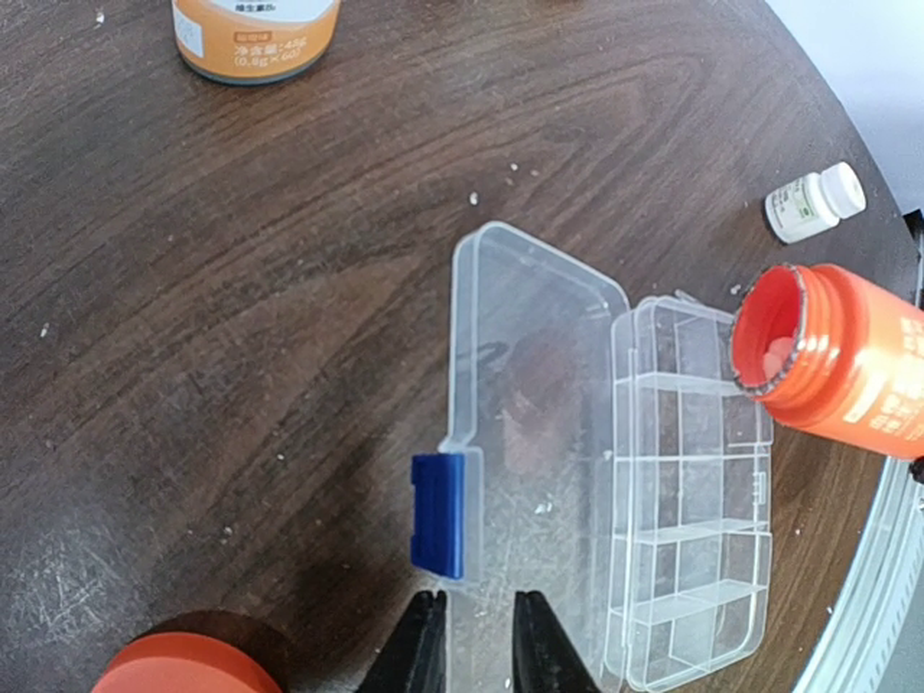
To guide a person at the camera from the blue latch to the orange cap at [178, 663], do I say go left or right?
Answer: left
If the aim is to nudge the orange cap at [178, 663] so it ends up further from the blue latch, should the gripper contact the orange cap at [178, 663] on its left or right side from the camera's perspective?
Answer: right
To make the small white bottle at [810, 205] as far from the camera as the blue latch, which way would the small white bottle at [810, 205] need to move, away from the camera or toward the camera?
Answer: toward the camera
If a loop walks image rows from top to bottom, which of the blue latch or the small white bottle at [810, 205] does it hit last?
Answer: the blue latch
